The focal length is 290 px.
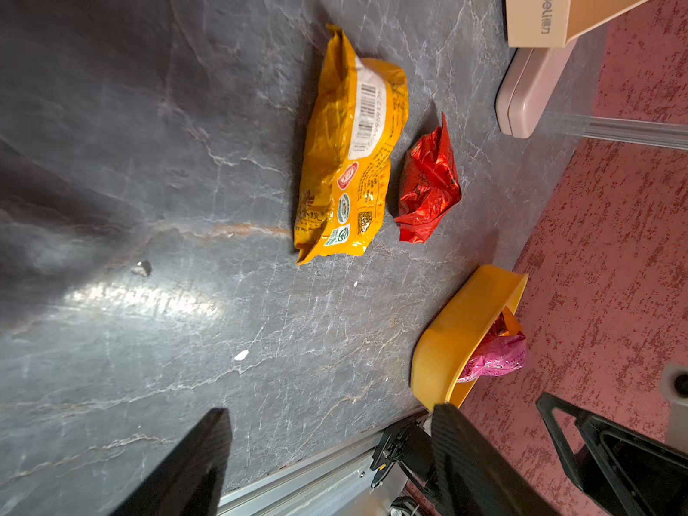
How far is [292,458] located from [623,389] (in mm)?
736

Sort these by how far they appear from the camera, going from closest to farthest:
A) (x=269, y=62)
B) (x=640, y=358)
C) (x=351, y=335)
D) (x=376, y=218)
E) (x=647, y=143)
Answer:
(x=269, y=62), (x=376, y=218), (x=351, y=335), (x=640, y=358), (x=647, y=143)

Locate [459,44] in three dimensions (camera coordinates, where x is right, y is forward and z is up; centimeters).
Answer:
(8.5, 21.5, 14.7)

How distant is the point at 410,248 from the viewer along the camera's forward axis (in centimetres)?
28.4

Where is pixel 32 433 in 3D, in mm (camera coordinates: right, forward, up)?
(-120, 107, -63)

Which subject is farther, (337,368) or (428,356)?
(428,356)

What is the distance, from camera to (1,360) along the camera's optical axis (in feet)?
0.301

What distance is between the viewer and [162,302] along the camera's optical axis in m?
0.125

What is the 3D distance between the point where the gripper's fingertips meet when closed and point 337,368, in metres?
0.177

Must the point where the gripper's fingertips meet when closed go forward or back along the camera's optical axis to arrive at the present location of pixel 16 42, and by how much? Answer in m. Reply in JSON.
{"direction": "back", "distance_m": 0.025}

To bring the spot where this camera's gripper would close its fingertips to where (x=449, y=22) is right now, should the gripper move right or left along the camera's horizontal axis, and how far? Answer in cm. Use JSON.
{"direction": "right", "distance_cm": 7.5}

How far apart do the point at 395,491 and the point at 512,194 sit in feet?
2.313

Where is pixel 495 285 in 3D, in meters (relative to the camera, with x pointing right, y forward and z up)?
(0.221, 0.437, -0.038)

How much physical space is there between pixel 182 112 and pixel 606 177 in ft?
3.098

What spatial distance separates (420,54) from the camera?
0.188 metres

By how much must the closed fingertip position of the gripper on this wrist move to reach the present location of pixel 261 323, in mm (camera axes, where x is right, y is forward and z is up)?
(-46, 79, 12)

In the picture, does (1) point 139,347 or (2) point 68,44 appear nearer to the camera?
(2) point 68,44

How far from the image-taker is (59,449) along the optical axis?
116 millimetres

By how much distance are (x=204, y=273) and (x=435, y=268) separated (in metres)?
0.280

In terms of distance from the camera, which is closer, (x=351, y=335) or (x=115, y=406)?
(x=115, y=406)

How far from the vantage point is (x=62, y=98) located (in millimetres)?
80

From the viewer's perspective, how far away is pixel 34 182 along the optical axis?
82mm

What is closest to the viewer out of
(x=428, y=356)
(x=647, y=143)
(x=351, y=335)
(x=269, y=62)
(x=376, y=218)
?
(x=269, y=62)

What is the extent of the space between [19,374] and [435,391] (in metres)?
0.393

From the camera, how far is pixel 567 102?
50.5cm

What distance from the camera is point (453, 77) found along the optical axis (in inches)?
8.89

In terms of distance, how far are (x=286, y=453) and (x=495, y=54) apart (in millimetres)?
379
